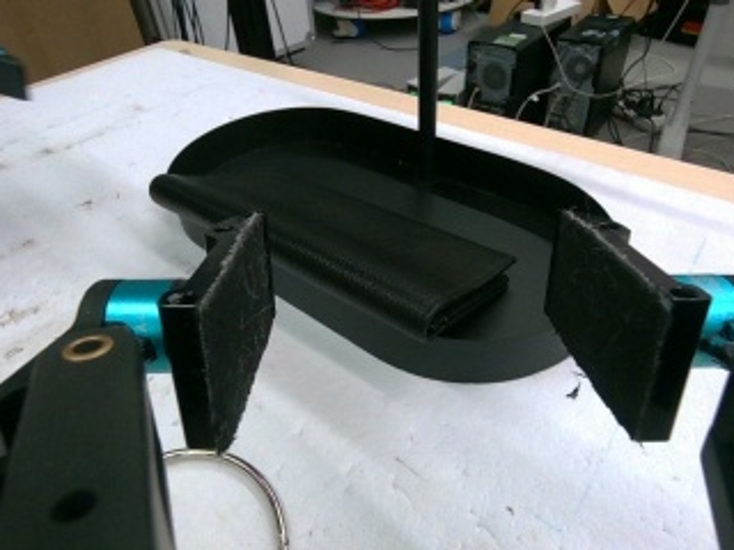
- Which is further off, pixel [111, 317] or pixel [535, 214]?
[A] pixel [535, 214] [B] pixel [111, 317]
- A
- Which is further off, pixel [14, 347] or pixel [595, 326]?
[A] pixel [14, 347] [B] pixel [595, 326]
- A
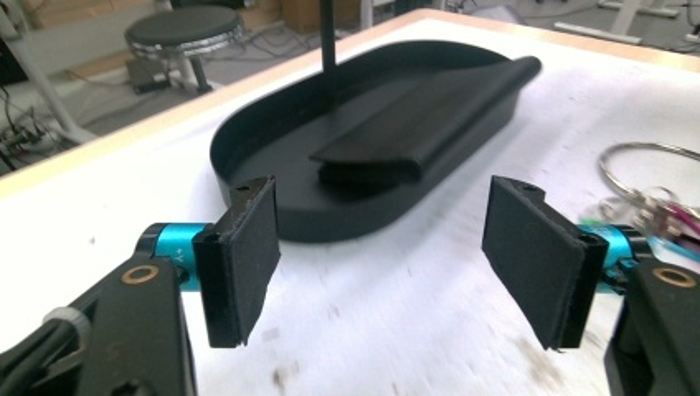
- Which is further off, pixel [281, 60] or pixel [540, 91]?
[A] pixel [281, 60] [B] pixel [540, 91]
- A
- Which is further off, pixel [605, 334] or pixel [25, 159]?
[A] pixel [25, 159] [B] pixel [605, 334]
- A
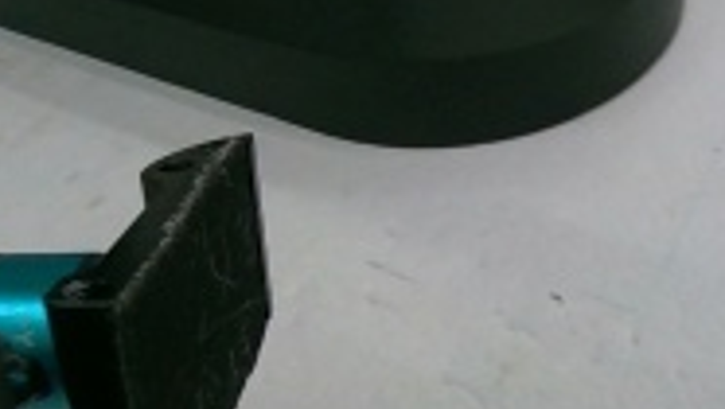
- Which is further off, pixel [715, 9] or pixel [594, 278]?
[A] pixel [594, 278] [B] pixel [715, 9]
- B
- Which is further off, pixel [395, 274] or pixel [372, 153]?
[A] pixel [372, 153] [B] pixel [395, 274]
- A
